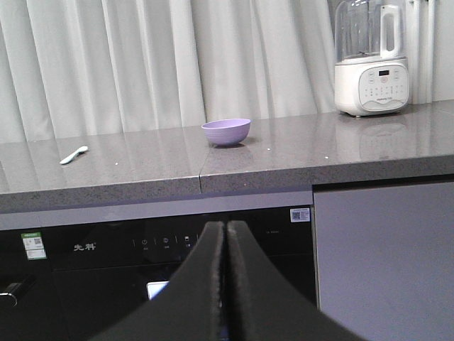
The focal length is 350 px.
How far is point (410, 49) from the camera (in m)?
1.21
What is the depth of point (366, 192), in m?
0.72
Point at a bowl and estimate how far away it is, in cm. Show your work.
Pixel: (223, 133)
Endpoints: (205, 134), (248, 130)
Apparent span = sqrt((248 - 205)^2 + (134 - 130)^2) = 43 px
Physical span: about 11.6 cm
Distance = focal length * physical span / apparent span = 350 * 11.6 / 43 = 94.4 cm
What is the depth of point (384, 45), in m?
1.09
